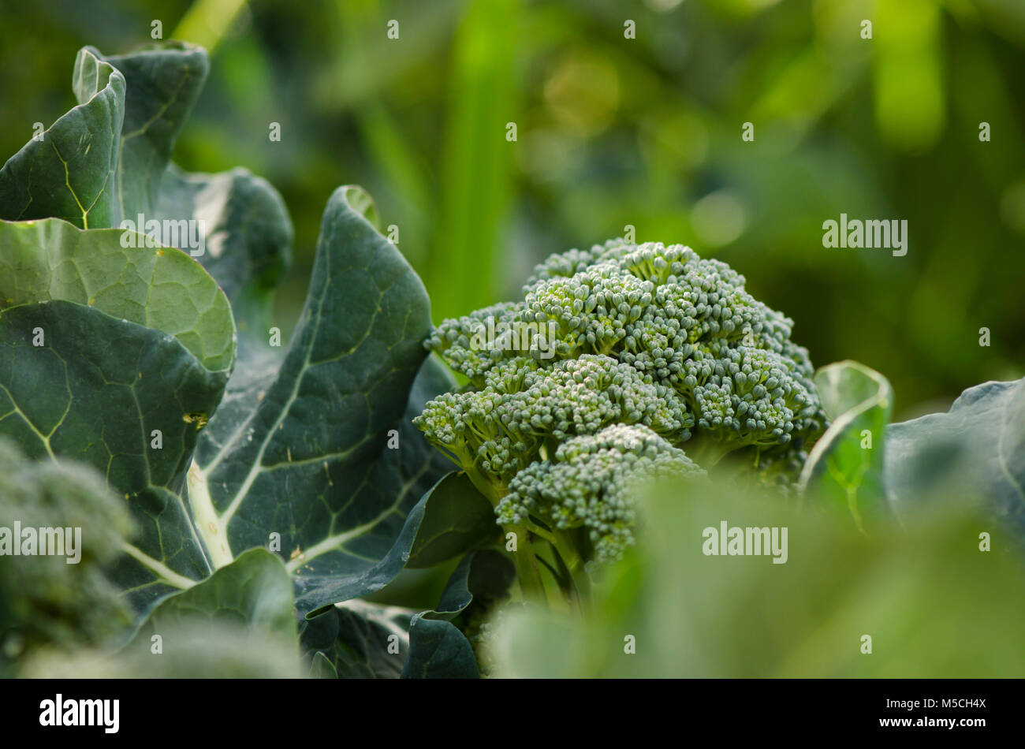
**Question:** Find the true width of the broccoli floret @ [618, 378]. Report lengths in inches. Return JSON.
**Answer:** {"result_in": 4.1}

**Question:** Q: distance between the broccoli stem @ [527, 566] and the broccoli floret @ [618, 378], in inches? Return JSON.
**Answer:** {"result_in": 2.3}

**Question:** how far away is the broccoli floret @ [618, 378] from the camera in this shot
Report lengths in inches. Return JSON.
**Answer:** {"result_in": 13.4}

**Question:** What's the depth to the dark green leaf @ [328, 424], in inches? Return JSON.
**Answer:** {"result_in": 15.3}

